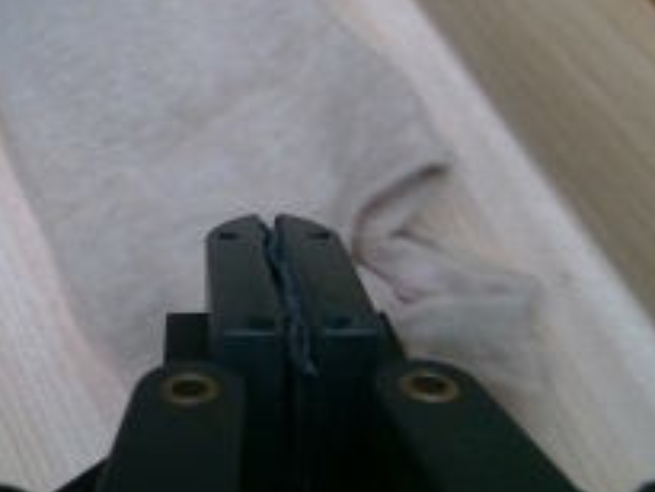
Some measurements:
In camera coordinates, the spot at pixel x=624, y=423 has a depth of 16 cm.
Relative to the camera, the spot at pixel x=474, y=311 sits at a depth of 16 cm.
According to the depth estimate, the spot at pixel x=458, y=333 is 16 cm from the camera.
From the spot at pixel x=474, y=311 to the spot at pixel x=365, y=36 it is 7 cm.
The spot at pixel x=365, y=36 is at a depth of 17 cm.
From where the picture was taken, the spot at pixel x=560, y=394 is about 16 cm away.
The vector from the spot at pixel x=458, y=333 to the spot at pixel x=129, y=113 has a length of 9 cm.
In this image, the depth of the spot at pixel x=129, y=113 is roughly 16 cm.
